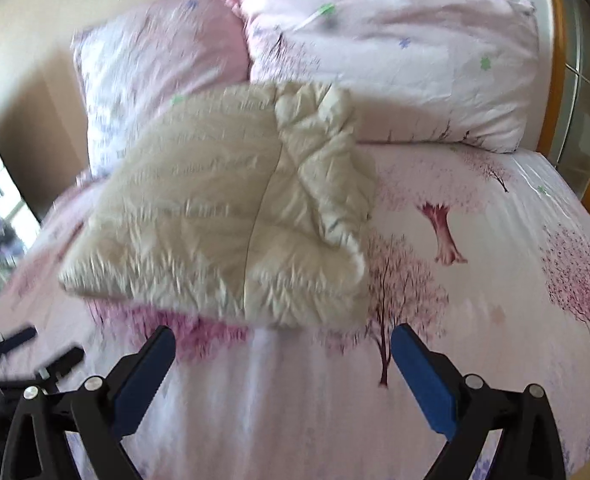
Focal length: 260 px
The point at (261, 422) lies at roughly 14cm from the camera.
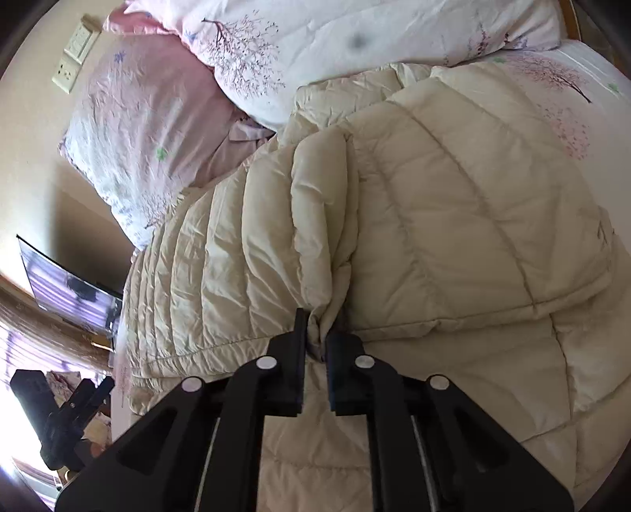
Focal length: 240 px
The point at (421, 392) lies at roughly 7cm from the camera.
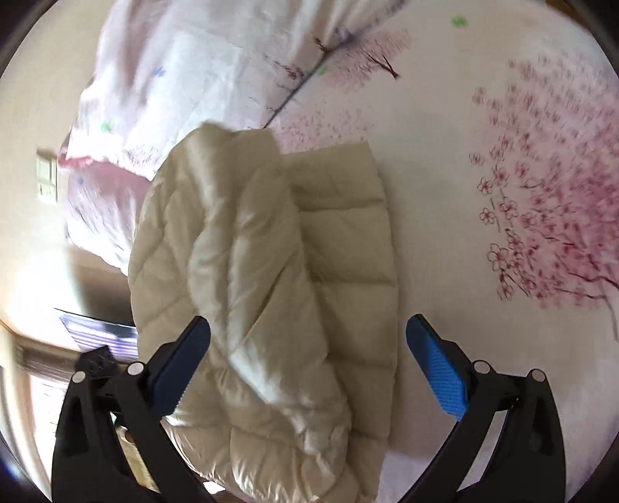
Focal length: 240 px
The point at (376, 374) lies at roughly 11cm from the camera.
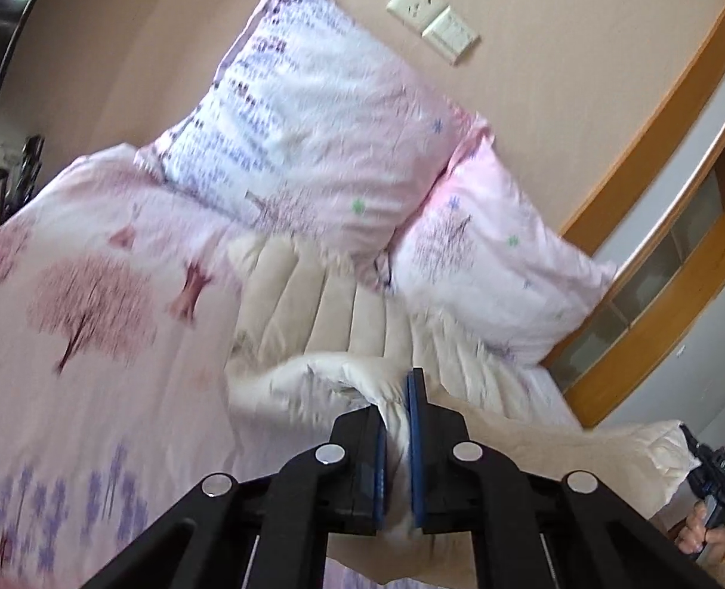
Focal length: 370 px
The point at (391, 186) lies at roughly 60cm from the camera.
